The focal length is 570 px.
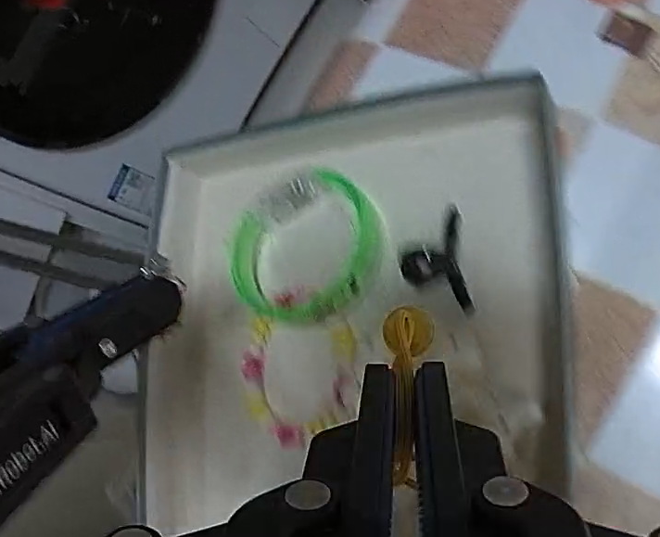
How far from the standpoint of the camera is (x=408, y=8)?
292mm

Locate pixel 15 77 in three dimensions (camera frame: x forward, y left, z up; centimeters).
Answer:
(69.9, 46.1, 26.3)

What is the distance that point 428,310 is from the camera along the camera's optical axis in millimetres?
247

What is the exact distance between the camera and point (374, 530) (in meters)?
0.072

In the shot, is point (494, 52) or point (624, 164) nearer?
point (624, 164)

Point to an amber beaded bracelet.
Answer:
[407, 330]

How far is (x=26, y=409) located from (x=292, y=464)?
165mm

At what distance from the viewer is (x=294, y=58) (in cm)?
109.6

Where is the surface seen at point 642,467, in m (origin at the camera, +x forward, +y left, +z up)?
(0.192, -0.122, -0.082)

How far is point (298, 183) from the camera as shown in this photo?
286 mm

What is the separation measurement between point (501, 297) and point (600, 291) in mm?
42

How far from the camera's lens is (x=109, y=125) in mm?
862

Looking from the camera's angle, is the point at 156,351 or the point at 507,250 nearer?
the point at 507,250

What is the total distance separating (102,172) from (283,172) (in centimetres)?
70.1

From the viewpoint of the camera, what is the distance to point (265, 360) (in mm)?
284

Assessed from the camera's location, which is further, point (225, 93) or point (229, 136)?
point (225, 93)

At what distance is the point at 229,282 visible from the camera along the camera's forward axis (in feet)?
1.012

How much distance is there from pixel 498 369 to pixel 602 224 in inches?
2.99
